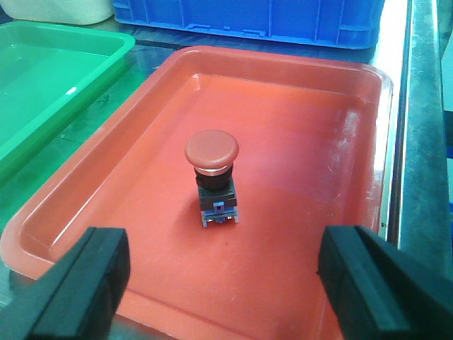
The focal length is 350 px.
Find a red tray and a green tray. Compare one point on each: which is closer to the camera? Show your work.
Red tray: at (228, 280), depth ~ 25.4 cm
Green tray: at (55, 66), depth ~ 50.3 cm
Compare the depths: 25.4 < 50.3
Closer: red tray
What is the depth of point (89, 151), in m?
0.321
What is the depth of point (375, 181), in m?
0.274
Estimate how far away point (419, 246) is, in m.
0.246
